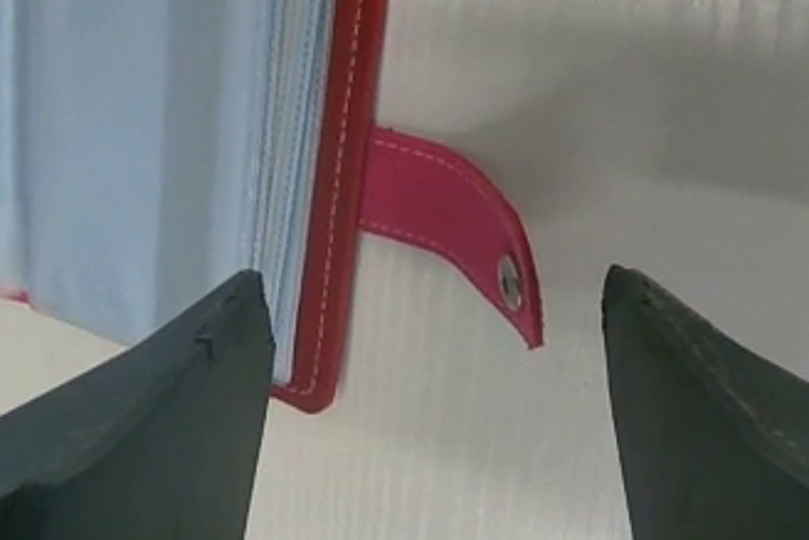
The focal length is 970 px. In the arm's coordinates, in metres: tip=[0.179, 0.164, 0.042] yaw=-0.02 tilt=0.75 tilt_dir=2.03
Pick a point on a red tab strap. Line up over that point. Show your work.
Red tab strap: at (430, 200)
Going straight down, the gripper lands at: (505, 238)
Offset right in the picture ≈ -0.015 m
Offset up in the picture ≈ 0.006 m
Picture right, in the arm's axes = (cos(yaw), sin(yaw)) = (cos(-0.02), sin(-0.02)) = (1.000, -0.020)
Picture up, in the arm's axes = (-sin(yaw), cos(yaw)) = (0.020, 1.000)
Move = offset right · picture right + offset up · picture up = -0.015 · (1.000, -0.020) + 0.006 · (0.020, 1.000) = (-0.015, 0.006) m
New position = tip + move = (0.179, 0.164) + (-0.015, 0.006) = (0.164, 0.170) m
Distance to move = √((-0.015)² + 0.006²) = 0.016 m
Already lined up (within 0.02 m)? 0.016 < 0.02, so yes
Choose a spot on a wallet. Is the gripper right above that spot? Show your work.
Wallet: at (90, 77)
Going straight down, the gripper lands at: (505, 238)
Offset right in the picture ≈ -0.088 m
Offset up in the picture ≈ 0.027 m
Picture right, in the arm's axes = (cos(yaw), sin(yaw)) = (cos(-0.02), sin(-0.02)) = (1.000, -0.020)
Picture up, in the arm's axes = (-sin(yaw), cos(yaw)) = (0.020, 1.000)
Move = offset right · picture right + offset up · picture up = -0.088 · (1.000, -0.020) + 0.027 · (0.020, 1.000) = (-0.087, 0.029) m
New position = tip + move = (0.179, 0.164) + (-0.087, 0.029) = (0.092, 0.193) m
Distance to move = √((-0.087)² + 0.029²) = 0.092 m
Lined up (within 0.02 m)? 0.092 ≥ 0.02, so no
